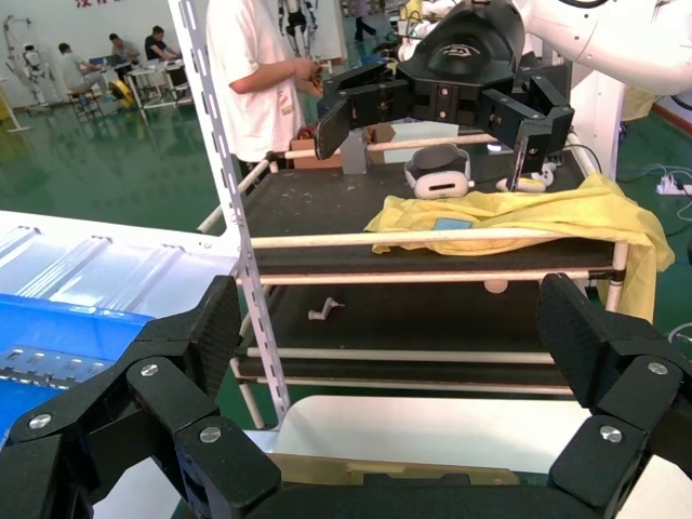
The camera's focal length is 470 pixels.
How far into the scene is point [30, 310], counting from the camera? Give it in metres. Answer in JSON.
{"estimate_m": 0.46}
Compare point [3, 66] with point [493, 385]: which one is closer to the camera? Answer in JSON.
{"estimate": "point [493, 385]"}
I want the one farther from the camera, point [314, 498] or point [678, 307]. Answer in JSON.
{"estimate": "point [678, 307]"}
